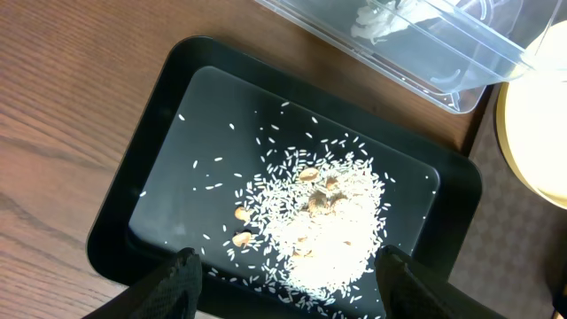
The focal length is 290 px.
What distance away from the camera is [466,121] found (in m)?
0.28

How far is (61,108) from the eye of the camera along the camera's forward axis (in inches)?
9.04

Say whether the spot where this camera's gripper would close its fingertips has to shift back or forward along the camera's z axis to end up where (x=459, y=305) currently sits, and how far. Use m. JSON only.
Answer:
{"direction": "back", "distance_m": 0.037}

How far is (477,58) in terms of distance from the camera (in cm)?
19.5

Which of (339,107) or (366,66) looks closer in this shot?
(339,107)

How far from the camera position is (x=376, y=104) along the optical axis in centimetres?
26.4

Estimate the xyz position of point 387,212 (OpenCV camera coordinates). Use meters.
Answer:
(0.094, 0.048, 0.266)

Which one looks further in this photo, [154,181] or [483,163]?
[483,163]

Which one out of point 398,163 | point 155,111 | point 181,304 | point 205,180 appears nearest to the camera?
point 181,304

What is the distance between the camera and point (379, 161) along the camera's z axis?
0.865ft

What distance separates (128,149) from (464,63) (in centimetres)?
25.4

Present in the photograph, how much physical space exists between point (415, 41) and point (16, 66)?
30.8cm

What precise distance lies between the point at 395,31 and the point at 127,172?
22.6 cm

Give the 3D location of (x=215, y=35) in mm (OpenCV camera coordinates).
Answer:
(-60, -107, 244)

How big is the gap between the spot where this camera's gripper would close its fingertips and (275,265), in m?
0.17

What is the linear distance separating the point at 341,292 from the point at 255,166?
0.460ft

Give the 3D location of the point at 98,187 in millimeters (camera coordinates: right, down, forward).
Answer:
(-154, 22, 235)

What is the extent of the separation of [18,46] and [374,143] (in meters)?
0.30

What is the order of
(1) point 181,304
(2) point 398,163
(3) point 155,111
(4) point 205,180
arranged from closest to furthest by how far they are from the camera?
(1) point 181,304 → (3) point 155,111 → (4) point 205,180 → (2) point 398,163

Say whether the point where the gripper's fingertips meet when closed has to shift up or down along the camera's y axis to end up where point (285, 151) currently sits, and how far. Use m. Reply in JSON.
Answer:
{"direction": "up", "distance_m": 0.041}

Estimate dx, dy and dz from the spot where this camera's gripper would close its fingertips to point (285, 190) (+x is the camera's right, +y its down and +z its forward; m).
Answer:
(0.001, -0.008, 0.156)

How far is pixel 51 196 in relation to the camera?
0.23 metres

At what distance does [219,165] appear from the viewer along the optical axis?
0.802 feet

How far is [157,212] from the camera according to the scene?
0.24m

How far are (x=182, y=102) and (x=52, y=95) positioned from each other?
102mm

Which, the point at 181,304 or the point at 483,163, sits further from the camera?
the point at 483,163

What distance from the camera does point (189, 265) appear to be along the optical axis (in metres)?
0.09
